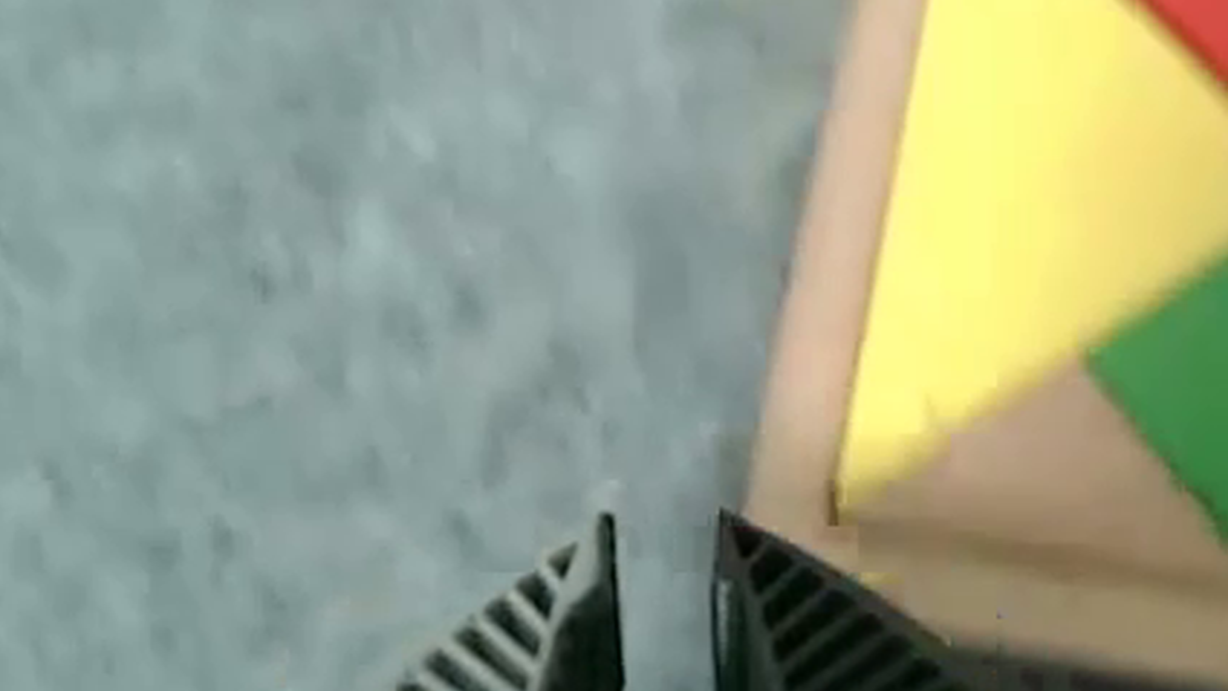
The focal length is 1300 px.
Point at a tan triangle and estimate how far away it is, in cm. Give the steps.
Location: (1044, 472)
Opposite edges: (1048, 548), (1078, 368)
Size in pixels = sqrt((1078 - 1048)^2 + (548 - 368)^2) = 182 px
True size: about 2.0 cm
Distance from the camera = focal length * true size / size in pixels = 1300 * 2.0 / 182 = 14.3 cm
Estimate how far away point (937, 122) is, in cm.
15.0
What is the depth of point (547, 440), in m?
0.157
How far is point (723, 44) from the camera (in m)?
0.168
